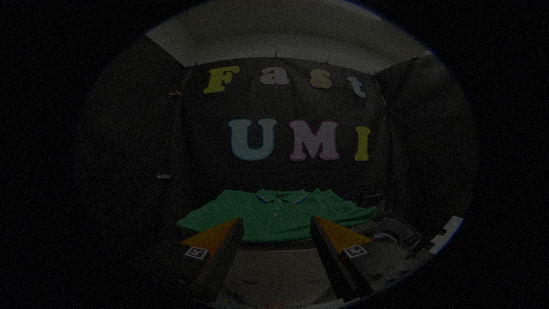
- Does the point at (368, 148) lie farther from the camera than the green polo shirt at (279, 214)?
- yes
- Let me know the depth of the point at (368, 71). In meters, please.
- 0.976 meters
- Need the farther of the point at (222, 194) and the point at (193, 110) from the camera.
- the point at (193, 110)
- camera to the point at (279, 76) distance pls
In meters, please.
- 0.914 meters
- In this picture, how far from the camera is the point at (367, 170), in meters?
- 0.986 meters
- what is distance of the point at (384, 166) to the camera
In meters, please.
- 0.977 meters
